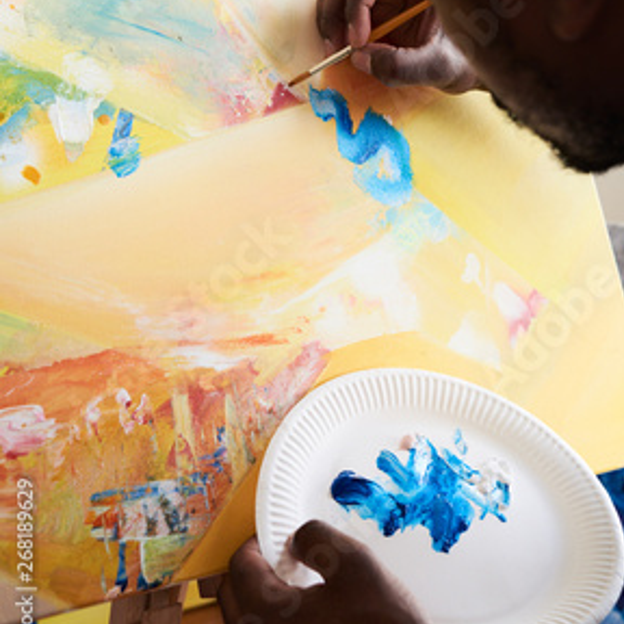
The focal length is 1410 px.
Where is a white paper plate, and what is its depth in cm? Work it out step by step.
Position in the image: (490, 560)
Opposite edges: (287, 417), (612, 603)
Span in pixels = sqrt((612 - 287)**2 + (603 - 417)**2) = 374 px
Real span ~ 22.6 cm
Depth = focal length * real span / span in pixels = 1410 * 22.6 / 374 = 85.2 cm
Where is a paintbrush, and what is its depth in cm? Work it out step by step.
Position in the image: (371, 37)
Opposite edges: (289, 85), (430, 1)
Span in pixels = sqrt((430 - 289)**2 + (85 - 1)**2) = 164 px
Real span ~ 10.9 cm
Depth = focal length * real span / span in pixels = 1410 * 10.9 / 164 = 93.7 cm
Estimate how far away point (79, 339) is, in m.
0.815
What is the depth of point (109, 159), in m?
0.853
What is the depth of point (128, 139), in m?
0.862
